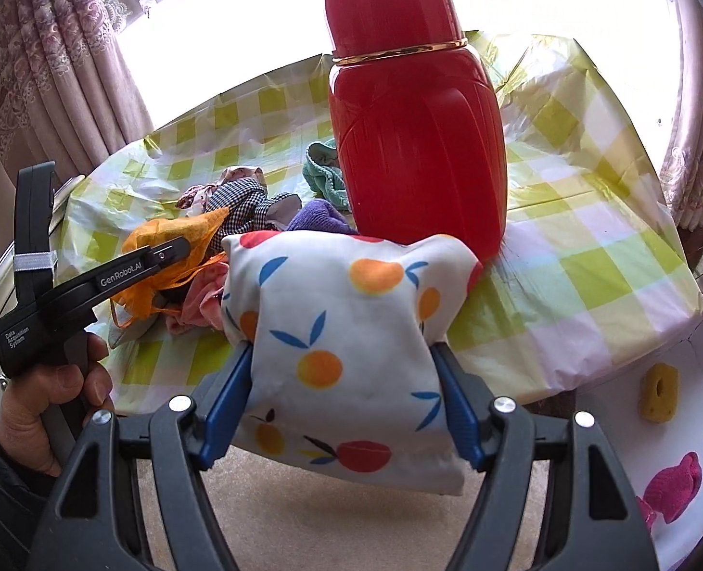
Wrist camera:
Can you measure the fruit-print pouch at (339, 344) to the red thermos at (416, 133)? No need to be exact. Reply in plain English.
About 12 cm.
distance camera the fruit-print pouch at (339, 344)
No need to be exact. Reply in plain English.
It's 9 cm away.
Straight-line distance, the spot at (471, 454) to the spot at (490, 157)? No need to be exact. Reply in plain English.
I'd say 14 cm.
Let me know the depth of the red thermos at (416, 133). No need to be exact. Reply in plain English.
14 cm, roughly.
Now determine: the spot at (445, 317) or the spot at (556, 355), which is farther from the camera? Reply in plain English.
The spot at (556, 355) is further.
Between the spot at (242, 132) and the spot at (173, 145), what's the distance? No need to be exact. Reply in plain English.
About 19 cm apart.
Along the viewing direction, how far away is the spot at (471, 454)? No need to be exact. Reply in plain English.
Approximately 7 cm.
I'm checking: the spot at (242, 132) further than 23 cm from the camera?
Yes.
